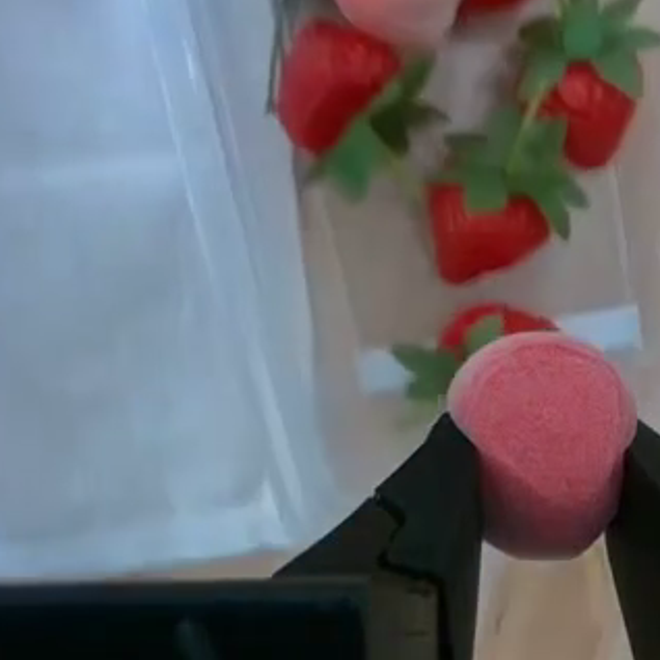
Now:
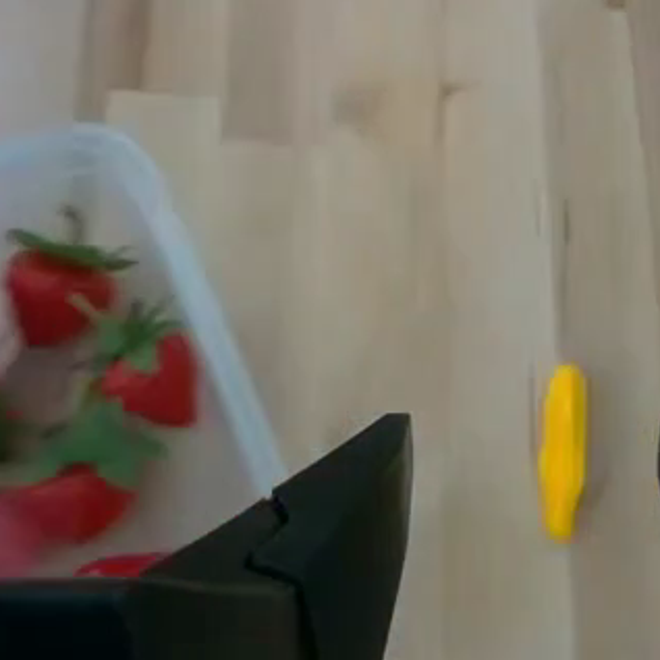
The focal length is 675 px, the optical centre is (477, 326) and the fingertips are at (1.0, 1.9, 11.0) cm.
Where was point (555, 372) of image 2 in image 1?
out of view
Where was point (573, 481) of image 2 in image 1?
out of view
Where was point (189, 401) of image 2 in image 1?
[616, 144]
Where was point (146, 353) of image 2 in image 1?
[617, 68]
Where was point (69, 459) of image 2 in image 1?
[513, 189]
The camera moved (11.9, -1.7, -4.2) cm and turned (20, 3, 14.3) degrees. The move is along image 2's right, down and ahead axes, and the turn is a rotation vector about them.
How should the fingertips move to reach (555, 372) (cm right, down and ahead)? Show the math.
In image 1: out of view, so can't triangulate
Estimated depth ~ 25.6 cm
Right of the camera = (x - centre x) * depth / focal length = (555 - 477) * 25.6 / 675 = 3.0 cm
Down from the camera = (y - centre y) * depth / focal length = (372 - 326) * 25.6 / 675 = 1.7 cm
Offset = (right, down, depth) - fingertips = (3.0, 1.7, 25.6) - (1.0, 1.9, 11.0) = (2.0, -0.2, 14.6) cm
Between the fingers? no
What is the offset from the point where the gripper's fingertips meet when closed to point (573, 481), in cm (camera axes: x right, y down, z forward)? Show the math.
In image 1: out of view, so can't triangulate
Estimated depth ~ 24.6 cm
Right of the camera = (x - centre x) * depth / focal length = (573 - 477) * 24.6 / 675 = 3.5 cm
Down from the camera = (y - centre y) * depth / focal length = (481 - 326) * 24.6 / 675 = 5.6 cm
Offset = (right, down, depth) - fingertips = (3.5, 5.6, 24.6) - (1.0, 1.9, 11.0) = (2.5, 3.7, 13.6) cm
Between the fingers? no
